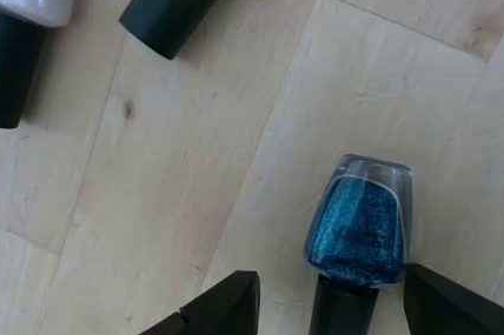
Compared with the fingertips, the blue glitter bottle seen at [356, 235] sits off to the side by 0.4 cm to the right.
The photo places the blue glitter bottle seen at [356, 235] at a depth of 8.8 cm.
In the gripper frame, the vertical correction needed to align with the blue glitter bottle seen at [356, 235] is 2.0 cm up.
